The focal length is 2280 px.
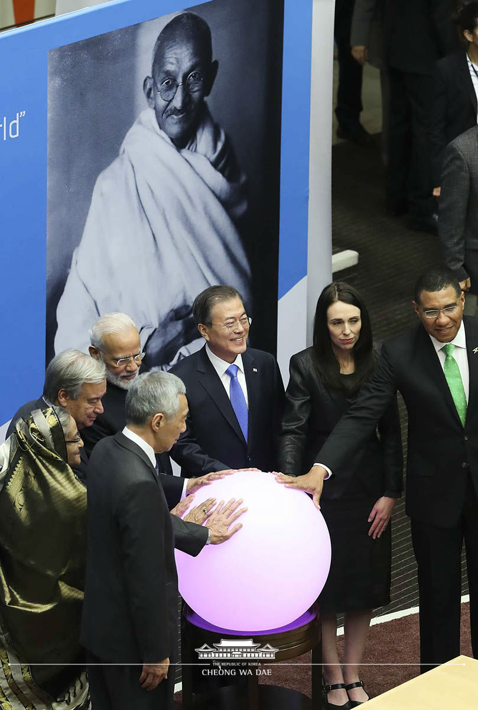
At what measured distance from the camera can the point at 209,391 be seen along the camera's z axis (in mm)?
8523

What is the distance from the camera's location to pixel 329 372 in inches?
335

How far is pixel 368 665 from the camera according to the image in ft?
30.9

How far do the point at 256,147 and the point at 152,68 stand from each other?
3.11 feet

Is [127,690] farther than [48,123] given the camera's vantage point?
No

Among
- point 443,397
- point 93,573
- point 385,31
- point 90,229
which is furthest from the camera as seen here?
point 385,31

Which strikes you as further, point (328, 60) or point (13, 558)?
point (328, 60)

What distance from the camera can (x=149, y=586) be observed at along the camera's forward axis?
6723 mm

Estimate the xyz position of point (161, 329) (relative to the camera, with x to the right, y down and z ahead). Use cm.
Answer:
(-36, -12, 1053)

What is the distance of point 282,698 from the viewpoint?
28.2 feet

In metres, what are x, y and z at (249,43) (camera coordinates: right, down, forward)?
(0.05, -1.41, 10.31)

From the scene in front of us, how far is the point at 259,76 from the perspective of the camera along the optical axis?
1046 centimetres

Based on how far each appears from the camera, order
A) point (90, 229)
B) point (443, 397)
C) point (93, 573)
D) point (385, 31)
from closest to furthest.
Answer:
point (93, 573)
point (443, 397)
point (90, 229)
point (385, 31)

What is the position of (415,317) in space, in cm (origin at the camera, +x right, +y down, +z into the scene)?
(120, -26, 1556)

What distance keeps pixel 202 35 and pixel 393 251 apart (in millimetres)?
7344

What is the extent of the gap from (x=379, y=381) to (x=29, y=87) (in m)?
1.87

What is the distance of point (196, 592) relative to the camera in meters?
7.16

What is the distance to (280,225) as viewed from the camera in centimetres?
1080

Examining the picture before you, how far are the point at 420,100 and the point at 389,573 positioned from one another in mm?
7852

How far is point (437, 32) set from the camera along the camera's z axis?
51.9 feet

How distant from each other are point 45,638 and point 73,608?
136 mm

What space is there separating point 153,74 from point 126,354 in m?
2.09
